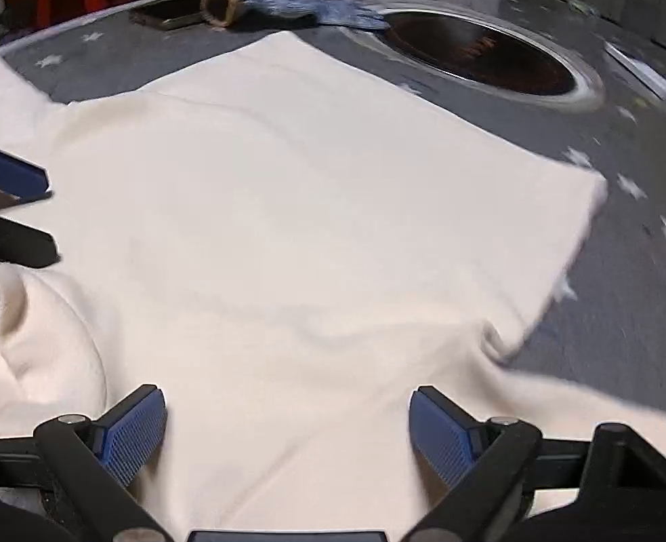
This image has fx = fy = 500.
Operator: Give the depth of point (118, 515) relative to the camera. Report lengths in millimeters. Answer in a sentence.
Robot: From the lens, point (118, 515) is about 60 mm away.
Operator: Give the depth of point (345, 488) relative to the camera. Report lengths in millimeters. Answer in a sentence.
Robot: From the lens, point (345, 488) is about 144 mm away.
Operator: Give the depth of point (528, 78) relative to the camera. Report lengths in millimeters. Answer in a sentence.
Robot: From the lens, point (528, 78) is about 467 mm away.
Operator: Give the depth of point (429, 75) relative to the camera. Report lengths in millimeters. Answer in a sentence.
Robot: From the lens, point (429, 75) is about 411 mm away.
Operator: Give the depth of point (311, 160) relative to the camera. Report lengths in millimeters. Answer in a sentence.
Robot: From the lens, point (311, 160) is about 271 mm away.
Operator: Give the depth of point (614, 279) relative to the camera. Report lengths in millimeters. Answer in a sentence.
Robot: From the lens, point (614, 279) is about 249 mm away.
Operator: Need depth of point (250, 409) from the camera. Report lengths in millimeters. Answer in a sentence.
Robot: The distance between the camera and point (250, 409) comes out to 160 mm.
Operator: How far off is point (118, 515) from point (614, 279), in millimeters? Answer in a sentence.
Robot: Point (118, 515) lies at a distance from point (614, 279) of about 268 mm.
